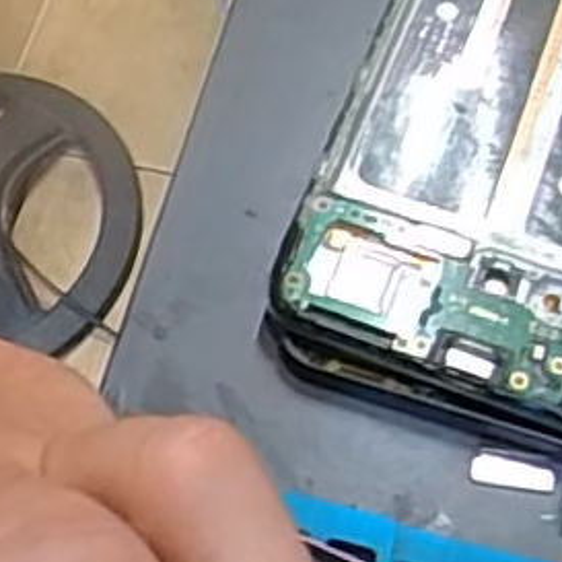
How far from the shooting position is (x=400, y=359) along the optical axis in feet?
0.628

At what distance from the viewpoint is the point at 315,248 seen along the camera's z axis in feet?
0.655

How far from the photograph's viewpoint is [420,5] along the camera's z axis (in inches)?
8.72

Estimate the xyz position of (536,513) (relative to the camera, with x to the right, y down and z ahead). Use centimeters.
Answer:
(4.0, 3.6, 19.2)

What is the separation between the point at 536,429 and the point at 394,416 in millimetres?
23

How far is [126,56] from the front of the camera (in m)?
1.174

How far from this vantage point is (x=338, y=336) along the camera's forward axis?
0.193 m

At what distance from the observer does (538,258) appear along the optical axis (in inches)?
7.86

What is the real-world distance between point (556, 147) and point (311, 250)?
0.157 feet

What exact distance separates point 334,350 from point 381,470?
0.067 ft

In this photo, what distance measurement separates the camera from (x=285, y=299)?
19.5 cm

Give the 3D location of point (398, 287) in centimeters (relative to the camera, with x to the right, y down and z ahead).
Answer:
(1.9, 0.1, 19.8)

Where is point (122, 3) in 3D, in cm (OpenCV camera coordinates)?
(-16.2, -28.4, 119.9)

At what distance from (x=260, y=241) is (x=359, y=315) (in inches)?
1.15

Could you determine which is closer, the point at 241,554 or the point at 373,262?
the point at 241,554

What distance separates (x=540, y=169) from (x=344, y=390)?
52mm

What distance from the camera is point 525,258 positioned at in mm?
199

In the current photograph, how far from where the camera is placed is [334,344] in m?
0.195

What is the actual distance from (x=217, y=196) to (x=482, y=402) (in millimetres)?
62
